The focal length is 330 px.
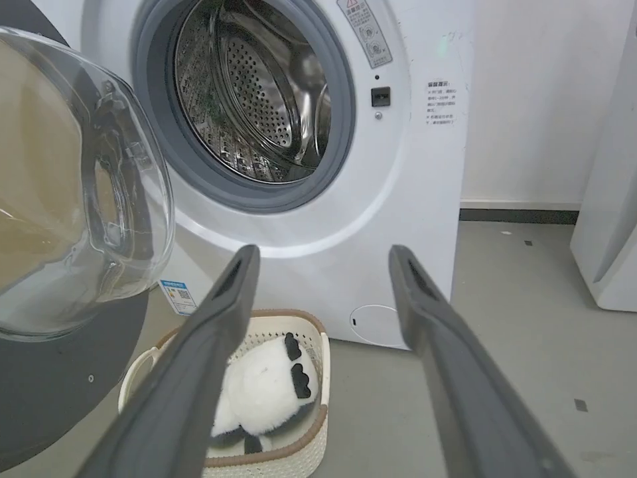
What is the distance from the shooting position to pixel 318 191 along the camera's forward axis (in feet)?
1.62

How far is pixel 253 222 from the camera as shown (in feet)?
1.86

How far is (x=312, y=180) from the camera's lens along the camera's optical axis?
0.48 metres

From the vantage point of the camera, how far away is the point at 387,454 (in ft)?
1.66

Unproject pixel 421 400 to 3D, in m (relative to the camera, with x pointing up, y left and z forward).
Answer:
(-0.281, -0.178, 0.566)

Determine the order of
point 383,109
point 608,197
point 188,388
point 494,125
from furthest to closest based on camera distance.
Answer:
1. point 494,125
2. point 608,197
3. point 383,109
4. point 188,388

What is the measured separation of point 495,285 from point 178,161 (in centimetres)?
72.7

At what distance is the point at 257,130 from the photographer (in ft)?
2.74

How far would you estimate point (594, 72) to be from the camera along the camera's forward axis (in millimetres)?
702

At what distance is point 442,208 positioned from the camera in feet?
1.41

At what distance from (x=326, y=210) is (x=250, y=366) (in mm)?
277

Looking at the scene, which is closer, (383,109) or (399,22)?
(399,22)

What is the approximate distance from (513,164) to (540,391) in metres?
0.58

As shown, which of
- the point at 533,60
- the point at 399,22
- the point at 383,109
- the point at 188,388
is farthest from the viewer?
the point at 533,60

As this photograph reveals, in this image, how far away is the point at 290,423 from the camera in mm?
511

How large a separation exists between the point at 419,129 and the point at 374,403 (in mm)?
463

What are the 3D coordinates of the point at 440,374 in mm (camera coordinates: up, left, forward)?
(-30, -27, 71)

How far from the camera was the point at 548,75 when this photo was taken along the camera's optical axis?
2.415ft

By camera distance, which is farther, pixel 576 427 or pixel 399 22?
pixel 576 427

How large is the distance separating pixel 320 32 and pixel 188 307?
24.73 inches

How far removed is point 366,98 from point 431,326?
374mm

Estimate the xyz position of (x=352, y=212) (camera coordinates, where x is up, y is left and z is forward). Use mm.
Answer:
(41, -52, 494)

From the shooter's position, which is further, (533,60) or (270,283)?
(533,60)
